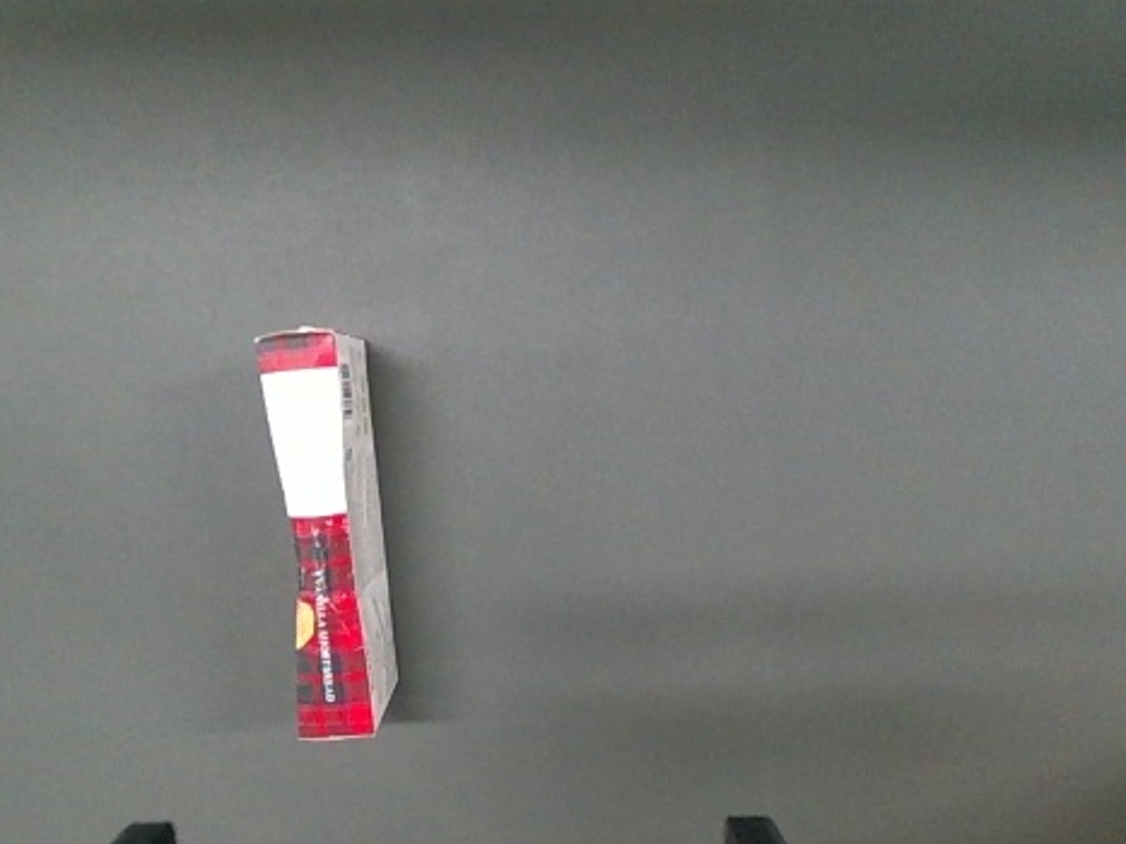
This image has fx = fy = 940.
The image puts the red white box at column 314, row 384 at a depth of 17.7 inches.
